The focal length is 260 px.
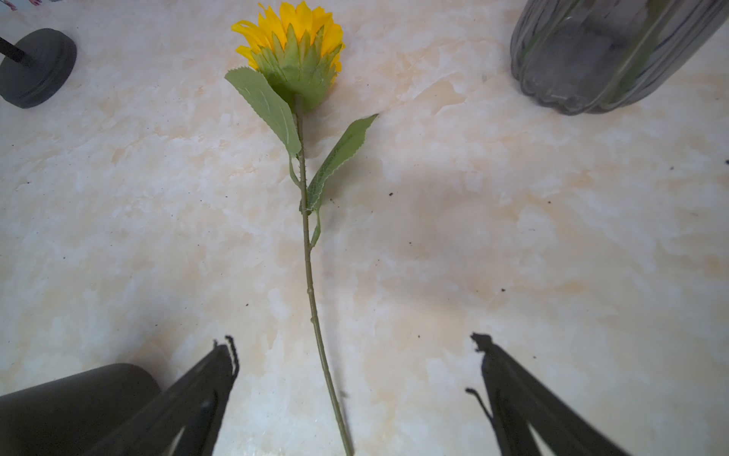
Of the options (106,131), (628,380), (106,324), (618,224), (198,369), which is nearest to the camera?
(198,369)

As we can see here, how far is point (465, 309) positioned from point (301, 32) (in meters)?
0.215

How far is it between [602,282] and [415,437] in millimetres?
154

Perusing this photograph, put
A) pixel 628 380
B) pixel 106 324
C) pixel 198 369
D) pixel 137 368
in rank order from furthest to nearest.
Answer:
pixel 106 324 → pixel 137 368 → pixel 628 380 → pixel 198 369

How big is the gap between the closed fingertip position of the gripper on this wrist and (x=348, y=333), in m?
0.098

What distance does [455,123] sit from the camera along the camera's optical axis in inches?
8.42

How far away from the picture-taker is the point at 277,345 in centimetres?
19.6

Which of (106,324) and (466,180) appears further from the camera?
(106,324)

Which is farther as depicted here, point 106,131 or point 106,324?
point 106,131

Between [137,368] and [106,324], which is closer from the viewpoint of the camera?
[137,368]

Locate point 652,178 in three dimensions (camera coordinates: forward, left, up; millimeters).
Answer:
(176, -206, 26)

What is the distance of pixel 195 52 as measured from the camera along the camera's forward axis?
0.982 ft

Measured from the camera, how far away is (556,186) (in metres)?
0.187

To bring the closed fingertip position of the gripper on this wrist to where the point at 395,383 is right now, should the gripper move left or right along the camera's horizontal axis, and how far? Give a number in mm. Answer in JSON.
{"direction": "right", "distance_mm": 26}

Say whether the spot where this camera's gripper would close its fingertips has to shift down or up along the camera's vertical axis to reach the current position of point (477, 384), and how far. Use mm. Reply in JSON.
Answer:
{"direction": "down", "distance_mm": 50}

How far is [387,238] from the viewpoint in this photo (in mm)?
201

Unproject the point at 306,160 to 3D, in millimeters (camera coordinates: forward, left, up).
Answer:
(232, 45, 49)

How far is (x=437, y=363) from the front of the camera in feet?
0.568

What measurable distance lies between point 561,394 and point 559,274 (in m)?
0.069

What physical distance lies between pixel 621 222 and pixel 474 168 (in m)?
0.100

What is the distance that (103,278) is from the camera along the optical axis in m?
0.244

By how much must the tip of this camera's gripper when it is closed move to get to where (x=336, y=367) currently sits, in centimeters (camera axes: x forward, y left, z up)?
(8.9, 1.5, -5.0)

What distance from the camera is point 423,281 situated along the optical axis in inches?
7.40

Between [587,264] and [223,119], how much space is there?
333mm

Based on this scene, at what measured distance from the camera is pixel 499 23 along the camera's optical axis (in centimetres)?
23.0

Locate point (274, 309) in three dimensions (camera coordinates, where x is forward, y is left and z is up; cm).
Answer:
(20.4, 6.5, -6.8)

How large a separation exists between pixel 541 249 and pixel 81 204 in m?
0.438
